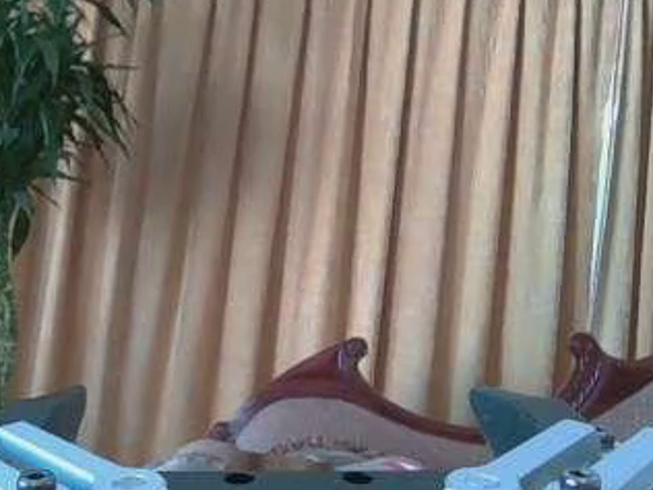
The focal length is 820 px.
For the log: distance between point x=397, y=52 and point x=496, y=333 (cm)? 95.7
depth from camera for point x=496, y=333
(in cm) 263.7
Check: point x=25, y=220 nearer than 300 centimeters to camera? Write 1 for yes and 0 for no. 1
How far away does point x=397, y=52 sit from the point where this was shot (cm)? 268.3
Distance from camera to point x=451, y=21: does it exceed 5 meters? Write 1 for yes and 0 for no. 0
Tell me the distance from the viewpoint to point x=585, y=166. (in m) 2.632
